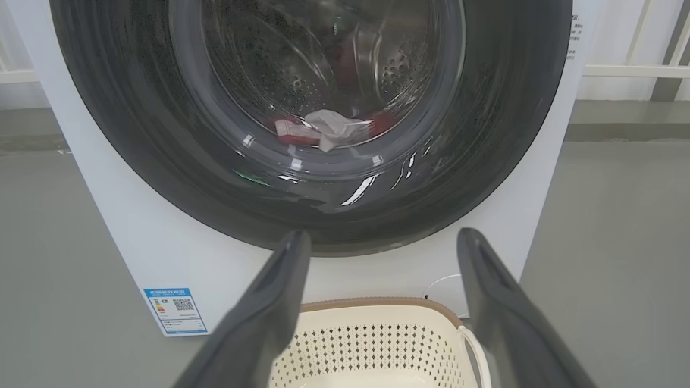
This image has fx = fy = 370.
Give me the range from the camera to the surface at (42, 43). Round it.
16 inches
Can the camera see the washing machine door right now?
yes
